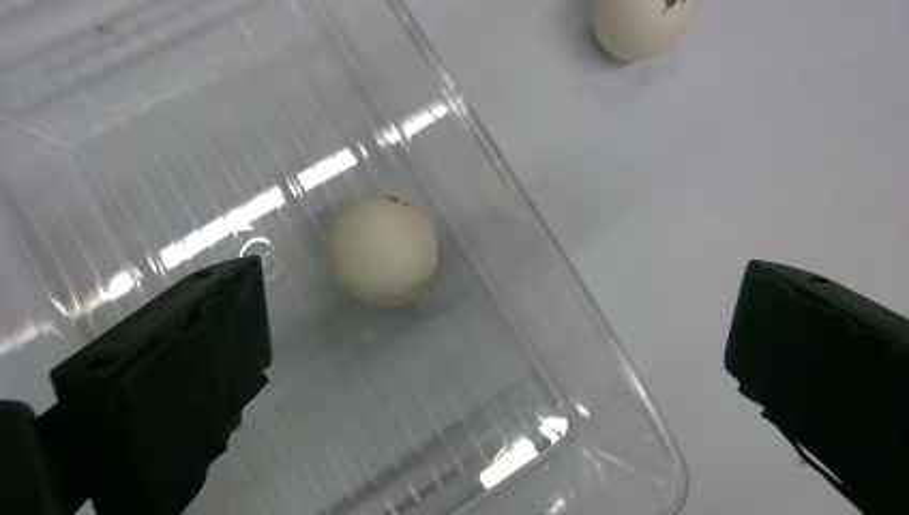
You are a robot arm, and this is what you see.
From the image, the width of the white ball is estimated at 0.041m.
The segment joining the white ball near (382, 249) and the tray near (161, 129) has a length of 0.109m.
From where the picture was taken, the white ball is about 0.169m away.
